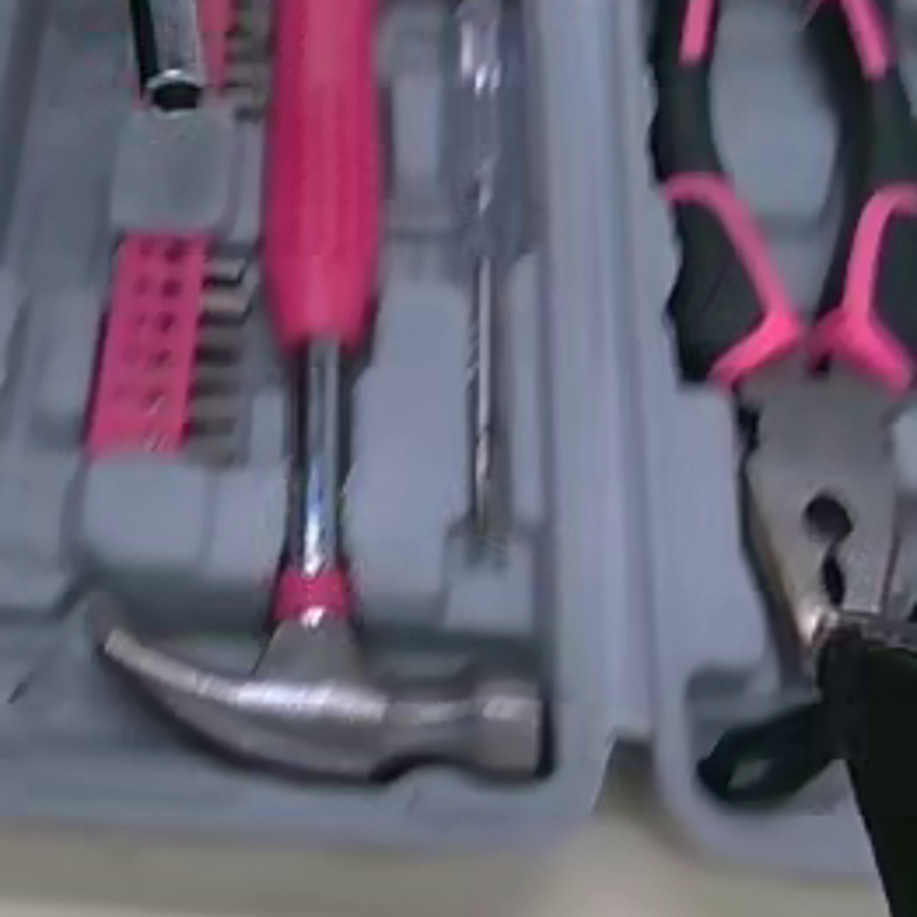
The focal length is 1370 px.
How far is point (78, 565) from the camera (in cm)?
23.3
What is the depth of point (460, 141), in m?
0.27
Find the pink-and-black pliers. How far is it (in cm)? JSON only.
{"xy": [824, 379], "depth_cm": 24.4}
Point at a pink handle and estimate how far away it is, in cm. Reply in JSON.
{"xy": [327, 152], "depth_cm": 26.1}
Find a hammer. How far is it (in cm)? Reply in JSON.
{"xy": [309, 712], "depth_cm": 21.8}
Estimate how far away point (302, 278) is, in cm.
25.0
